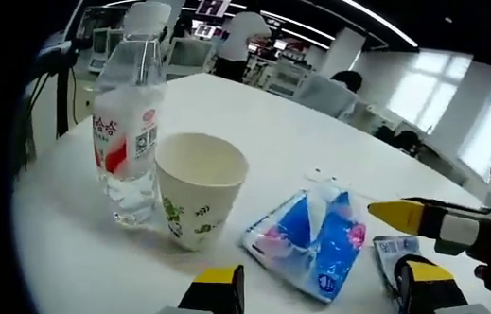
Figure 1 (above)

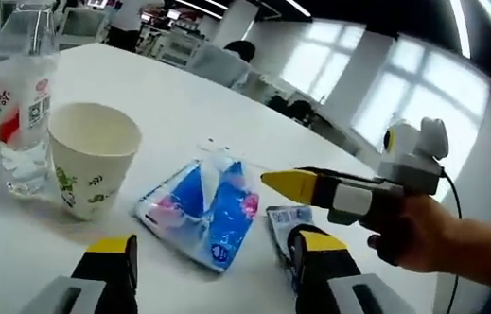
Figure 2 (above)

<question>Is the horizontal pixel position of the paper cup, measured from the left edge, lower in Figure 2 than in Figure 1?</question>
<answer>Yes.</answer>
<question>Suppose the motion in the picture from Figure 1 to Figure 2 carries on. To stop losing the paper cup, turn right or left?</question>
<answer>Left.</answer>
